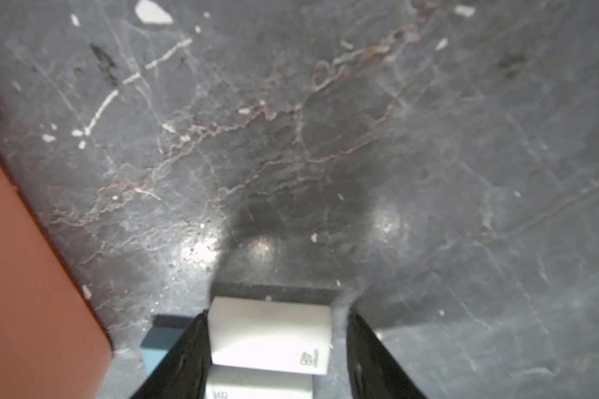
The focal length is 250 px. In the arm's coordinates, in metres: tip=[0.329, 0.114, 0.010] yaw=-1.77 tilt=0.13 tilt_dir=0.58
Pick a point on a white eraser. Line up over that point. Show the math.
White eraser: at (270, 336)
Where the gripper would land: (284, 326)
Error right in the picture ≈ -0.004 m
Error up in the picture ≈ -0.001 m
Picture right, in the arm's axes = (cos(yaw), sin(yaw)) = (cos(-1.77), sin(-1.77)) = (-0.198, -0.980)
Picture up, in the arm's axes = (-sin(yaw), cos(yaw)) = (0.980, -0.198)
Move = error right × picture right + error up × picture up = -0.004 × (-0.198, -0.980) + (-0.001) × (0.980, -0.198) = (0.000, 0.004) m
New position = tip + move = (0.329, 0.114) + (0.000, 0.004) = (0.329, 0.118) m
Distance to move = √(0.000² + 0.004²) = 0.004 m
Lined up before moving (within 0.02 m)? 0.004 < 0.02, so yes
